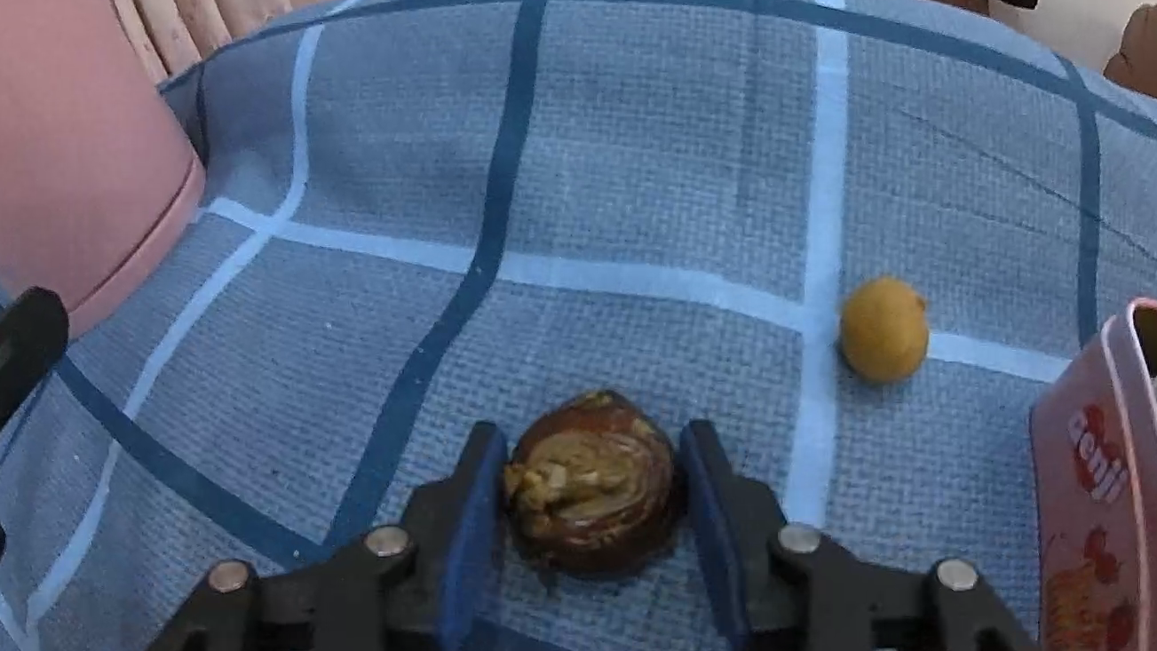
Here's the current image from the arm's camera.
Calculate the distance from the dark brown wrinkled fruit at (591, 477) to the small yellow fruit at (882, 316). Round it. Around 8 cm
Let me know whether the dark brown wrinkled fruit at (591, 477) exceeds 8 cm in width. No
